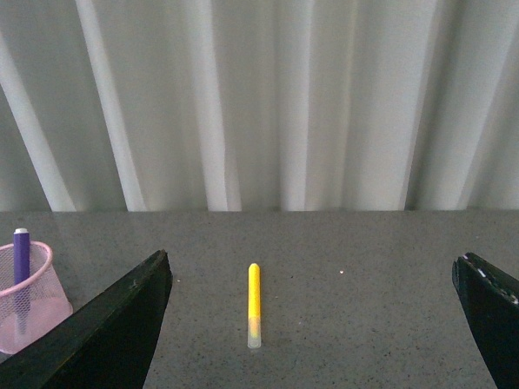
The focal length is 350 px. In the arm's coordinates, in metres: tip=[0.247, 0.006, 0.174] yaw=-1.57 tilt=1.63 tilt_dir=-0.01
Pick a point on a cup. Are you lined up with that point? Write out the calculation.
Cup: at (28, 309)
Going straight down, the gripper lands: below the picture
Gap right in the picture ≈ -0.281 m
Gap up in the picture ≈ 0.187 m
Picture right, in the arm's axes = (cos(yaw), sin(yaw)) = (cos(-1.57), sin(-1.57)) = (0.001, -1.000)
Picture up, in the arm's axes = (-sin(yaw), cos(yaw)) = (1.000, 0.001)
Move = gap right × picture right + gap up × picture up = -0.281 × (0.001, -1.000) + 0.187 × (1.000, 0.001) = (0.187, 0.281) m
Target = tip + move = (0.247, 0.006) + (0.187, 0.281) = (0.434, 0.287) m
Distance to move = √(0.187² + 0.281²) = 0.338 m
Lined up (within 0.02 m)? 0.338 ≥ 0.02, so no
